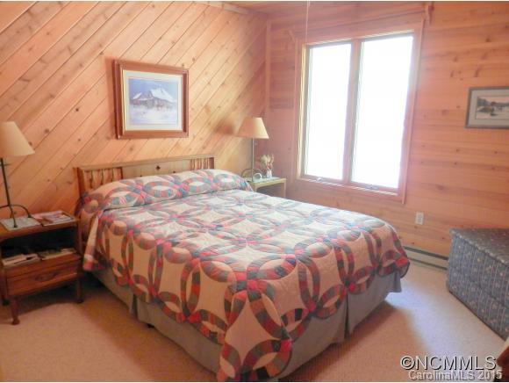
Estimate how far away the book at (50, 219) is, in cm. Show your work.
Edge pixels: (31, 215), (74, 219)
Real size: about 31.0 cm
Size in pixels = sqrt((74 - 31)^2 + (219 - 215)^2) = 43 px
Focal length: about 370 px
Depth = focal length * real size / size in pixels = 370 * 31.0 / 43 = 266.7 cm
